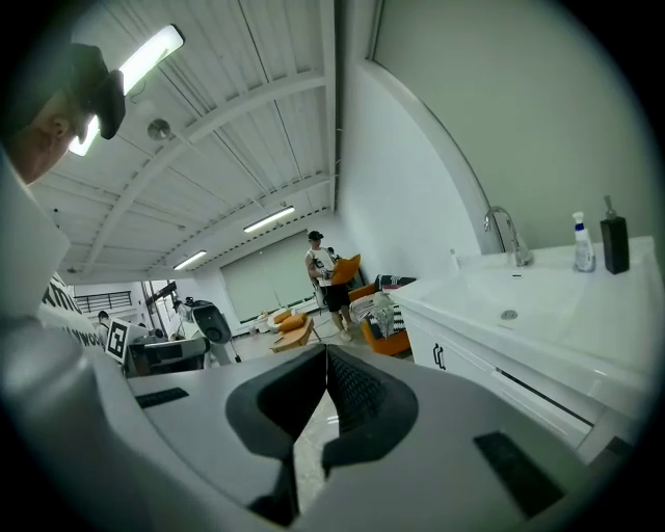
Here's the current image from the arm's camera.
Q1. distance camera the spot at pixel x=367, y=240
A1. 102.9 in.

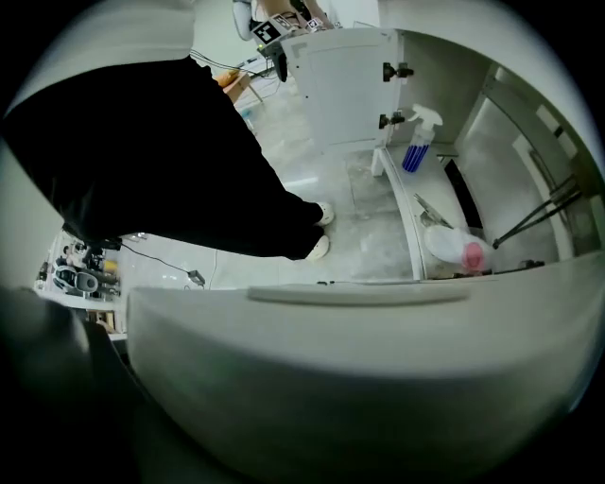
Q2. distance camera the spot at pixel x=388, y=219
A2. 24.4 in.

